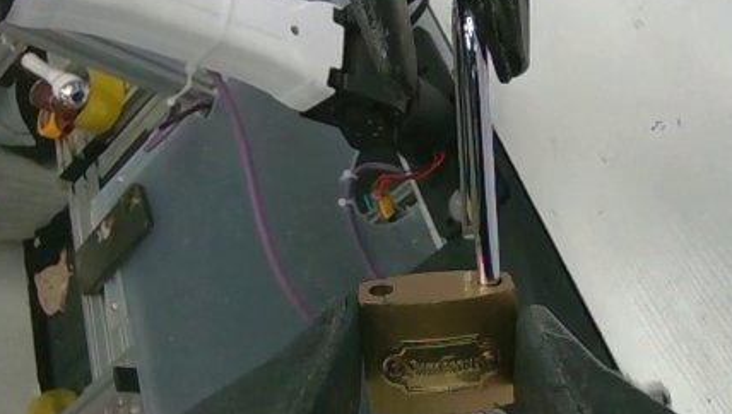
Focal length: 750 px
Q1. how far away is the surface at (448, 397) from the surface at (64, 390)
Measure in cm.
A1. 262.1 cm

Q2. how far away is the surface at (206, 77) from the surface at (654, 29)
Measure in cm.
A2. 53.1 cm

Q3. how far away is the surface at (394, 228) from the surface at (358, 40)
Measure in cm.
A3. 18.7 cm

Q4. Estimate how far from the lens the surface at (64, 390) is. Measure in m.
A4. 2.508 m

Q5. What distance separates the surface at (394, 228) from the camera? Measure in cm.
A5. 64.9 cm

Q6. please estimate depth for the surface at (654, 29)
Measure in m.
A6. 0.524 m

